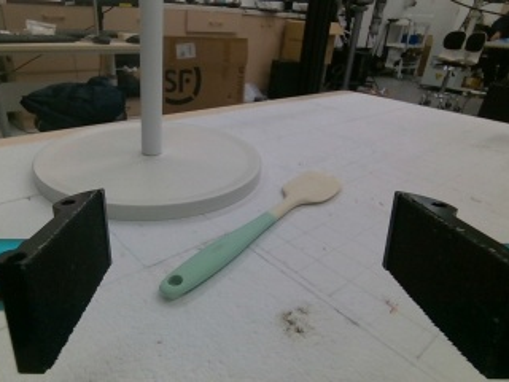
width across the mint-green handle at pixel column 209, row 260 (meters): 0.016
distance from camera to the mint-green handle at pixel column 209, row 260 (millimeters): 204
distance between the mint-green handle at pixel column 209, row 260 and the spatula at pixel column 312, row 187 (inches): 5.9
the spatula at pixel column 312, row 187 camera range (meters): 0.312
